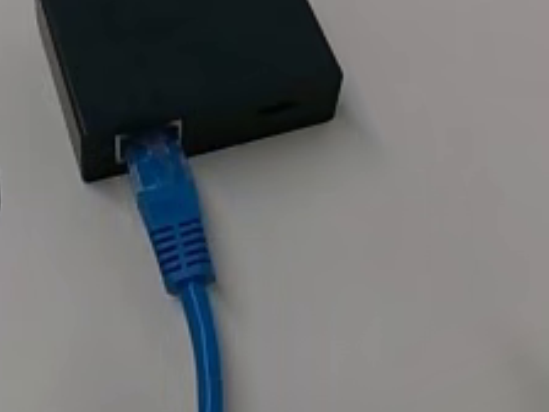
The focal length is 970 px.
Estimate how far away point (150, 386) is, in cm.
15.7
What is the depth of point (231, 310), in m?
0.168
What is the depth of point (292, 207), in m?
0.182
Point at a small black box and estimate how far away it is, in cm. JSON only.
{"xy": [192, 33], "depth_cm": 18.5}
